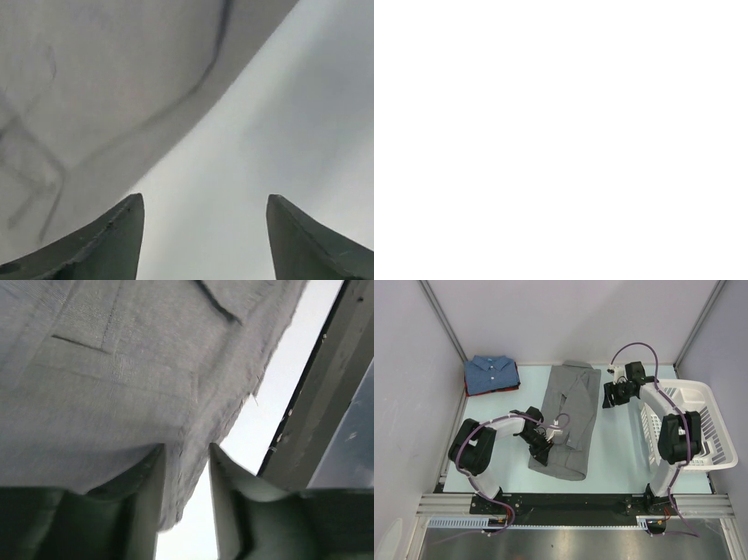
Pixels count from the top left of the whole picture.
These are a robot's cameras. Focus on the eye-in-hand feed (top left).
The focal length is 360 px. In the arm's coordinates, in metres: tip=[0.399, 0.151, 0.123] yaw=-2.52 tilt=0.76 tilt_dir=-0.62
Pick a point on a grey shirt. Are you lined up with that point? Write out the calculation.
Grey shirt: pixel (74, 48)
Where the gripper would land if lowered straight down: (246, 153)
Gap right in the image ≈ -0.125 m
Gap up in the image ≈ 0.073 m
Image right, in the arm's axes = (cos(yaw), sin(yaw)) = (cos(-2.52), sin(-2.52)) = (-0.813, -0.582)
Image up, in the arm's axes = (-sin(yaw), cos(yaw)) = (0.582, -0.813)
Move = gap right * image right + gap up * image up = -0.125 * (-0.813, -0.582) + 0.073 * (0.582, -0.813) = (0.144, 0.013) m
New position = tip + move = (0.399, 0.151) + (0.144, 0.013) = (0.543, 0.164) m
Length of the move = sqrt(0.144^2 + 0.013^2) = 0.145 m
Lined up (within 0.02 m)? 0.145 >= 0.02, so no
